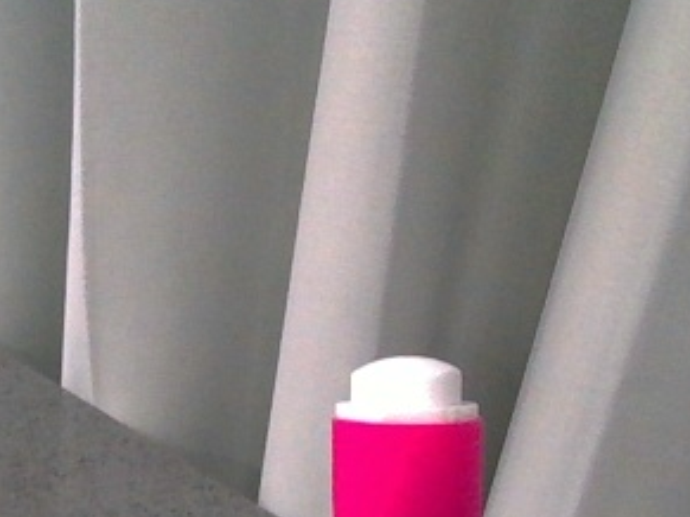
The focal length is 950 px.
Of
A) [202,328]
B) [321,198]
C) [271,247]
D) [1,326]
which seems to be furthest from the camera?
[1,326]

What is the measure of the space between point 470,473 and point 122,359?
0.459 metres

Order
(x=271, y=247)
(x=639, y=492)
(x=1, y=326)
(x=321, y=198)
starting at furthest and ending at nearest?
(x=1, y=326) → (x=271, y=247) → (x=321, y=198) → (x=639, y=492)

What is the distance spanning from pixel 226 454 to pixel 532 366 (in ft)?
0.720

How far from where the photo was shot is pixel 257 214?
0.469 metres

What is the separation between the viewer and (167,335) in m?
0.511

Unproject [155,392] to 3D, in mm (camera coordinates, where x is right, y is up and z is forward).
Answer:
(-108, -76, 529)

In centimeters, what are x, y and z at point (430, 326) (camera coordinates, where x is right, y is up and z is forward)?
(3.7, -3.1, 42.1)

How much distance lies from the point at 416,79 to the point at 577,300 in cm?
9.9

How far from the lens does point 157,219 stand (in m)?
0.481

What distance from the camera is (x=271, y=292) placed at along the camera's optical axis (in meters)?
0.485

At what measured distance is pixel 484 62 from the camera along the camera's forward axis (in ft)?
1.226

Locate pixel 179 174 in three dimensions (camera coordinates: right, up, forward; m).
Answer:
(-0.082, 0.041, 0.467)

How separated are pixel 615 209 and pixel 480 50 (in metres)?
0.088

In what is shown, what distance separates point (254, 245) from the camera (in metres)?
0.477

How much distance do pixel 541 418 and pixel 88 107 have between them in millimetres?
259

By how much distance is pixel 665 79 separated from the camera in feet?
0.972

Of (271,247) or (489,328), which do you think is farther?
(271,247)

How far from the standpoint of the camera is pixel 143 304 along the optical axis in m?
0.505

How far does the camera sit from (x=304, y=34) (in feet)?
1.393

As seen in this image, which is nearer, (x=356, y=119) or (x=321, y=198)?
(x=356, y=119)

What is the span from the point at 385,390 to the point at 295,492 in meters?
0.393

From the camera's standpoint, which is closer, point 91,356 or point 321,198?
point 321,198
